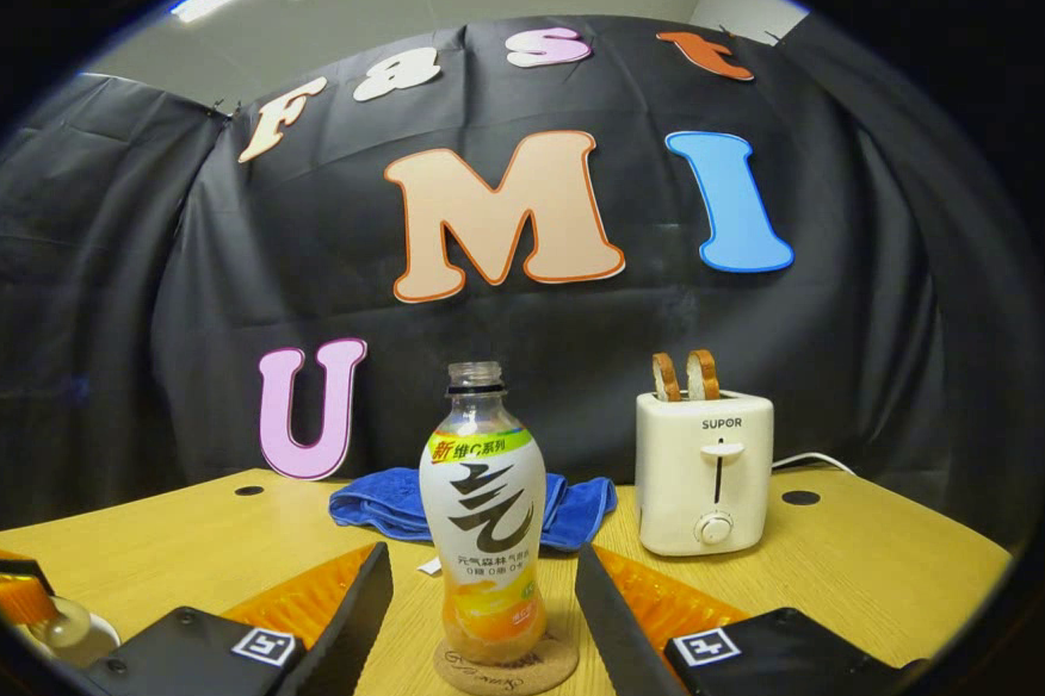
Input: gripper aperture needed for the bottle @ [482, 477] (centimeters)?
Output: My estimate is 6.1 centimeters.
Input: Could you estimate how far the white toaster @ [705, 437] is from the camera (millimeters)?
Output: The white toaster @ [705, 437] sits about 300 millimeters away.
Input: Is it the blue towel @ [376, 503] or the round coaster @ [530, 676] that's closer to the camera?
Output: I'd say the round coaster.
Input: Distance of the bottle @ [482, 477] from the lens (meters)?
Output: About 0.173 meters from the camera.
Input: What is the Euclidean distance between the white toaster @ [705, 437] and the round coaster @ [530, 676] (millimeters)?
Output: Roughly 261 millimeters.
